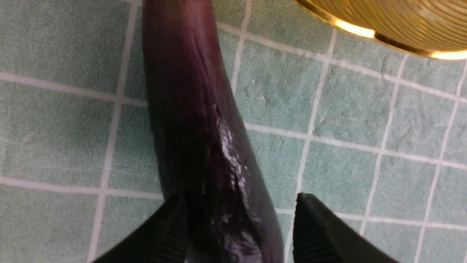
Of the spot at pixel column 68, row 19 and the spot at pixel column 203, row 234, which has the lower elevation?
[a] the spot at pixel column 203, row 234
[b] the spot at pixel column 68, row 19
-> b
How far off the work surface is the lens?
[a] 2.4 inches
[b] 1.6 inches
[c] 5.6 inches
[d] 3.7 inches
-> c
